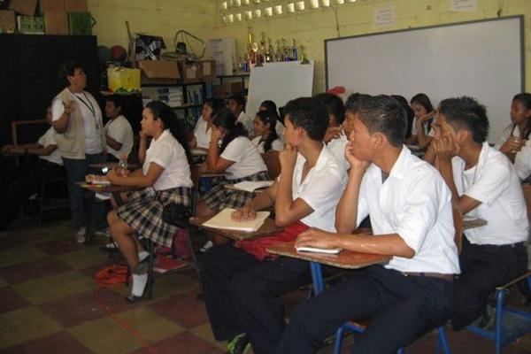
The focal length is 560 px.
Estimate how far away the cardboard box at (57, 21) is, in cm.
672.7
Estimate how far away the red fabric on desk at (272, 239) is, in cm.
277.1
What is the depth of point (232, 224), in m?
2.633
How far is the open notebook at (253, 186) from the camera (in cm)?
367.8
